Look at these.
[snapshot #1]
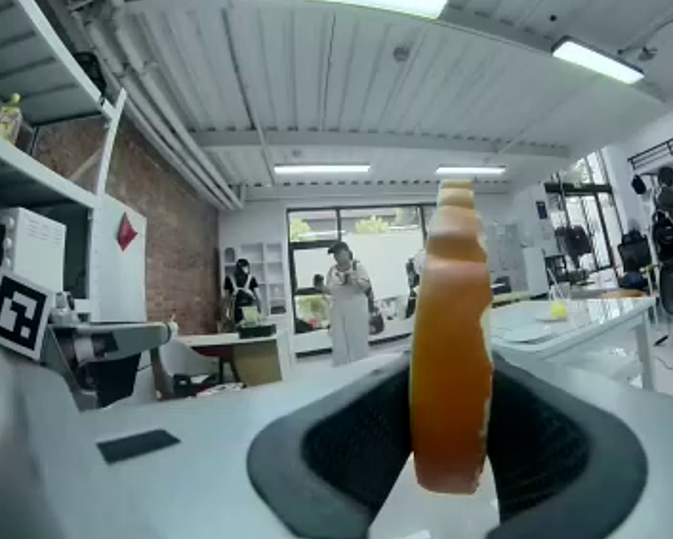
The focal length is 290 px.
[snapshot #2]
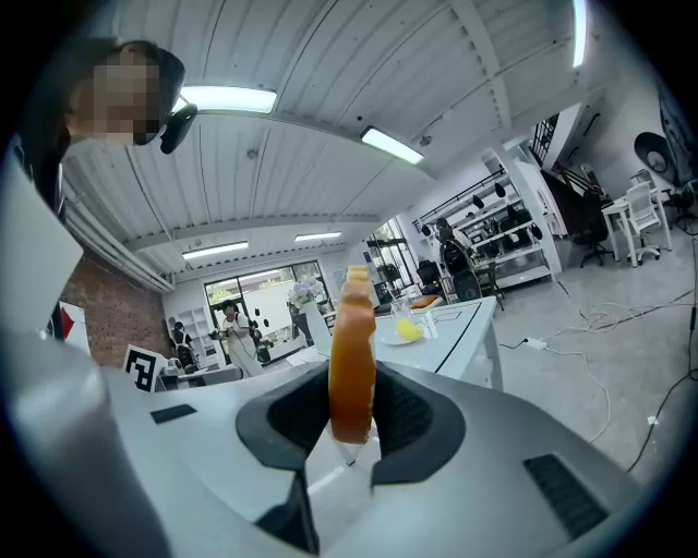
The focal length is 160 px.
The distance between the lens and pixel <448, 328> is 1.5 feet.
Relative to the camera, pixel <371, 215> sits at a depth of 14.6 feet.
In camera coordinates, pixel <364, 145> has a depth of 5.8 feet.
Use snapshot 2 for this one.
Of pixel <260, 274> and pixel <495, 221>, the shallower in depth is pixel <495, 221>.
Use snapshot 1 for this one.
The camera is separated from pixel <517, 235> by 15.8 feet.
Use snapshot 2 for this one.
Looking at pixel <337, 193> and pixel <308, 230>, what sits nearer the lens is pixel <337, 193>.
